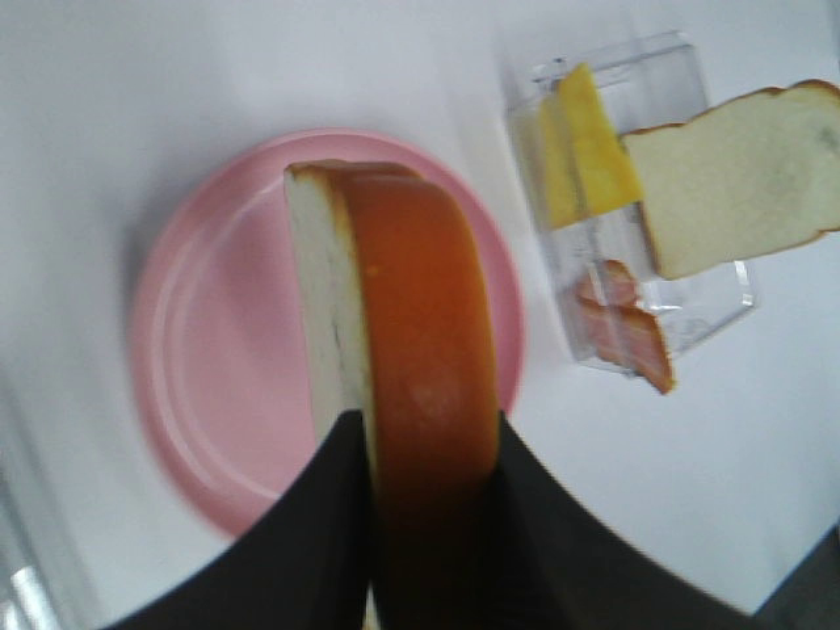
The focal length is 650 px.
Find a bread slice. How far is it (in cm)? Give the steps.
Pixel: (739, 180)
Edges: (727, 102), (768, 253)
Span in the image = √((768 − 727)² + (253 − 102)²) = 156 px
True span ≈ 9.8 cm
Distance = focal length × true span / span in the image = 650 × 9.8 / 156 = 40.8 cm
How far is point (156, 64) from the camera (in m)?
0.309
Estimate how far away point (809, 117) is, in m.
0.382
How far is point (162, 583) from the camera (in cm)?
29.6
